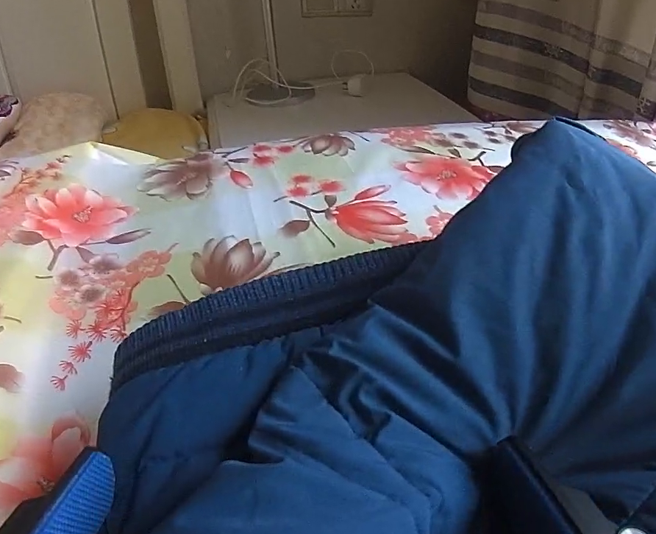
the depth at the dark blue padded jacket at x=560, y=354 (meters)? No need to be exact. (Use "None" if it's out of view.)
Roughly 0.11 m.

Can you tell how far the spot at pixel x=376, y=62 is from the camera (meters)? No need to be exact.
Close to 0.99 m.

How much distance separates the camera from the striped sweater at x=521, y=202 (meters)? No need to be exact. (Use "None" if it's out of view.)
None

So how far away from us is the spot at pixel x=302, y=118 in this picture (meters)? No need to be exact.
Approximately 0.79 m.

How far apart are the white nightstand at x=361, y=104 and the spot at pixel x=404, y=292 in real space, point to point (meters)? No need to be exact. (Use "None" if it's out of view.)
0.78 m or so.

